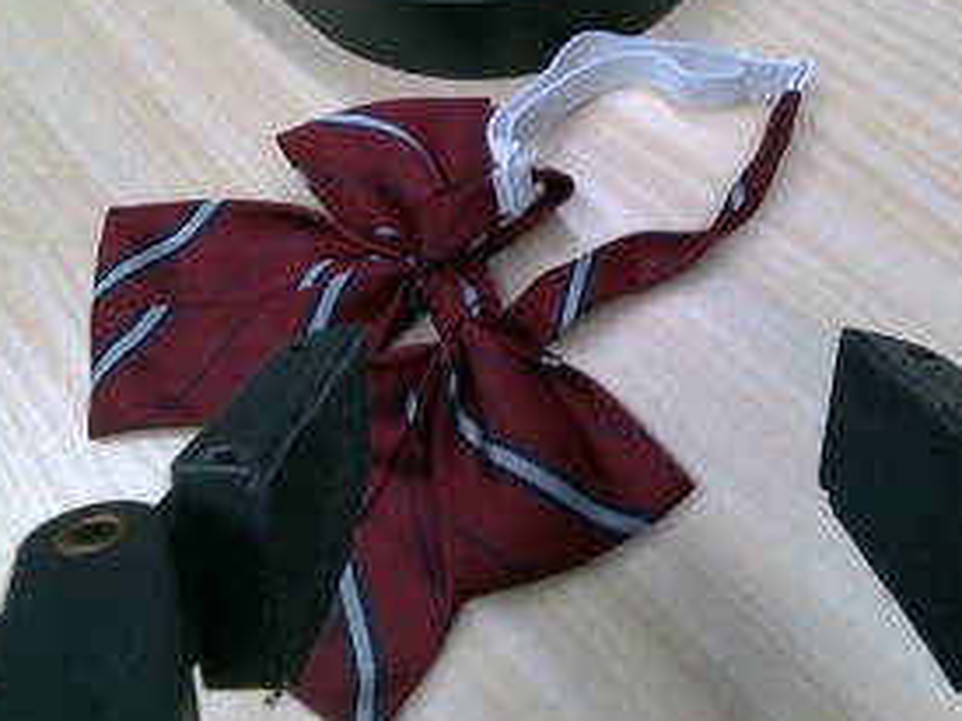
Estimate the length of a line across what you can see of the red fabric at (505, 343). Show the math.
Physical size ≈ 12.9 cm
Edges: (328, 115), (648, 527)
Size in the image = sqrt((648 - 328)^2 + (527 - 115)^2) = 522 px
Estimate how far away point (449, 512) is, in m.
0.163
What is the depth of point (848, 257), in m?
0.191
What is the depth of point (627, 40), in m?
0.209
